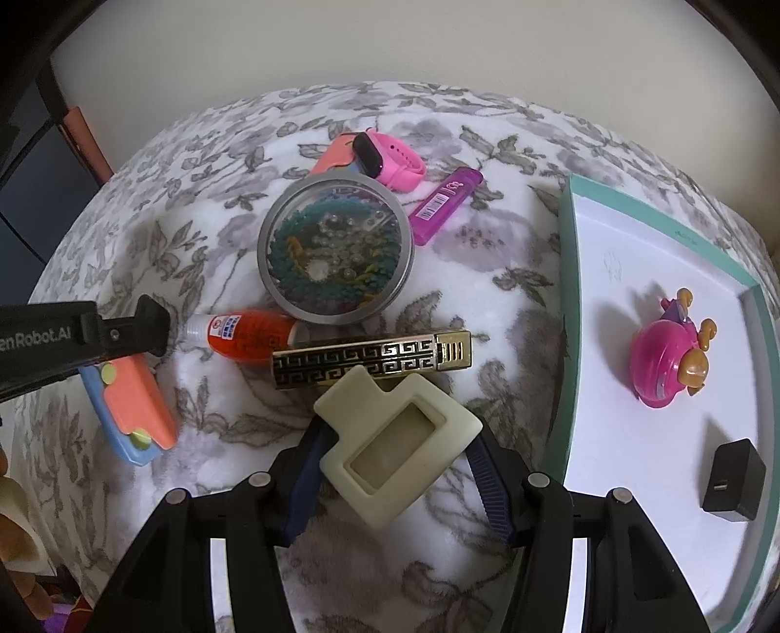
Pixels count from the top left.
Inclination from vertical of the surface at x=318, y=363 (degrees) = 55 deg
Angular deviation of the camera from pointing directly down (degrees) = 29 deg
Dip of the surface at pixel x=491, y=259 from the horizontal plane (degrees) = 0 deg
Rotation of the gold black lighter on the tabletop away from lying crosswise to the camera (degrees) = 8 deg
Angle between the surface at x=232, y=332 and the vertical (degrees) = 84 deg
